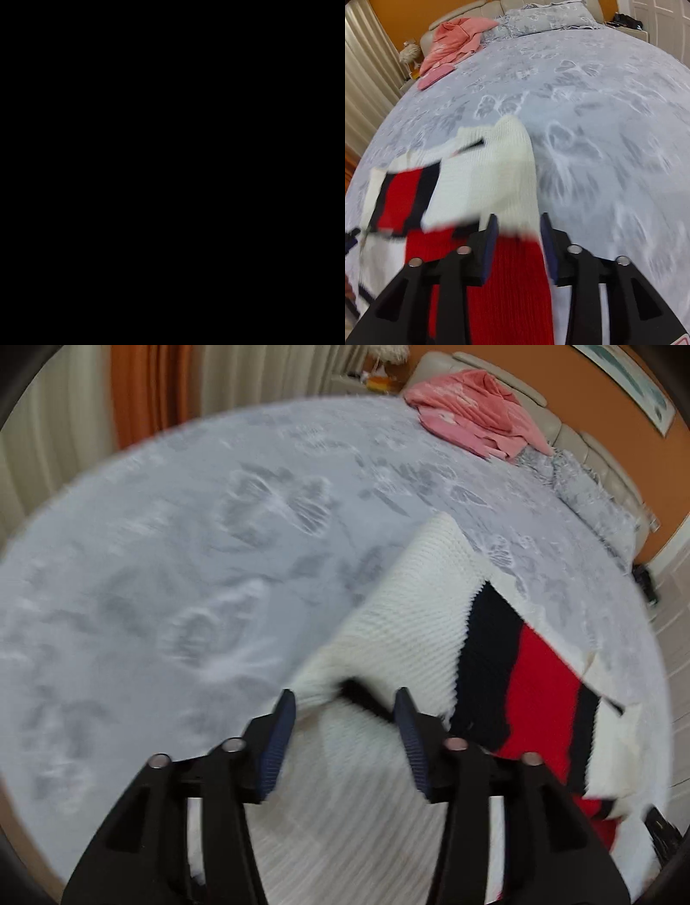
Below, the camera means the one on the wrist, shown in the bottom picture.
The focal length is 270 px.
### At what distance from the camera does the white knit sweater located at <401, 621> appear?
I'd estimate 16.2 cm.

### distance camera point <226, 548>
Point <226, 548> sits about 19.7 cm away.

### Is it the case that the grey butterfly bedspread located at <171, 552> lies farther from the camera than point <227, 646>? Write 1 for yes and 0 for no.
1

### Give the depth of point <496, 495> relative to the camera.
Approximately 45.2 cm.

### Can you tell if point <379, 471> is closer to the camera than point <276, 649>? Write 1 for yes and 0 for no.
0

### Let me know the depth of point <124, 542>.
Somewhere near 17.4 cm.

### How far off is point <524, 761> from whoever took this picture?
It's about 6.2 cm away.

